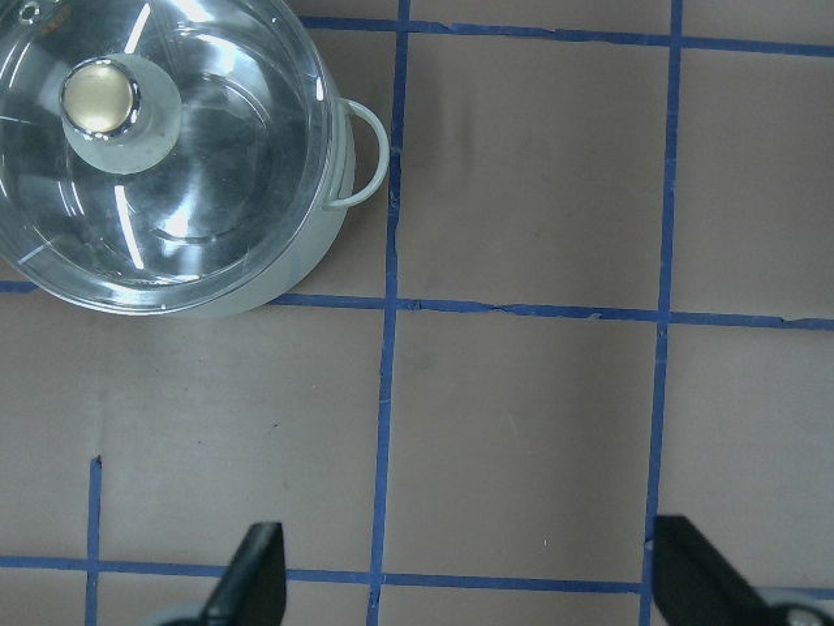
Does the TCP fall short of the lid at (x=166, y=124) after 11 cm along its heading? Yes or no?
Yes.
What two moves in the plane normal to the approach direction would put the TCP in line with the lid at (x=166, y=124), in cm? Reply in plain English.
16 cm to the left and 14 cm up, then it's aligned.
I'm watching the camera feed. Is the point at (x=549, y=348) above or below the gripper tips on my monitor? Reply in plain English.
In the picture, the point at (x=549, y=348) is above the gripper tips.
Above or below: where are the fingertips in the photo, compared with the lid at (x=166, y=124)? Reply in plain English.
In the photo, the fingertips are below the lid at (x=166, y=124).
